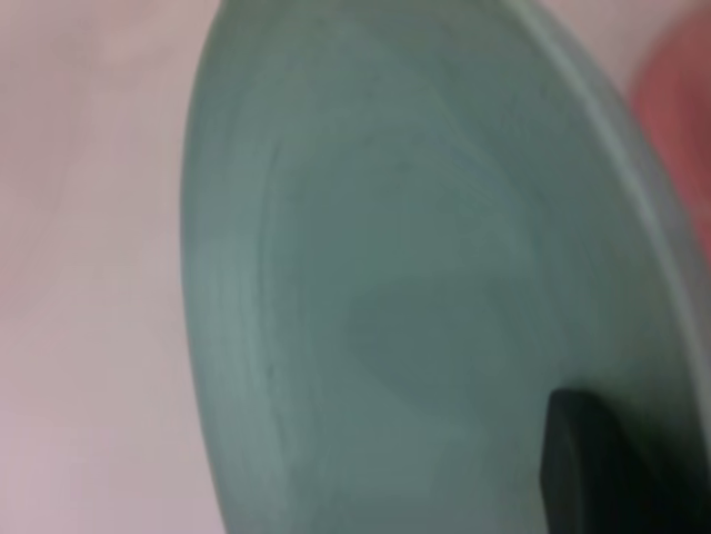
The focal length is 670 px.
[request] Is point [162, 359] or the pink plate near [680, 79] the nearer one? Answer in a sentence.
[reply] The pink plate near [680, 79] sits closer.
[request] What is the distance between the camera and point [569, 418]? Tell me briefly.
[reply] 11.2 cm from the camera.
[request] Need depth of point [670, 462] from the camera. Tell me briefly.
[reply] 11.6 cm, roughly.
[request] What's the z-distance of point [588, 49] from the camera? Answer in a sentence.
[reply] The depth is 34.2 cm.
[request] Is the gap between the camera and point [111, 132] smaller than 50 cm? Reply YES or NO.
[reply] YES
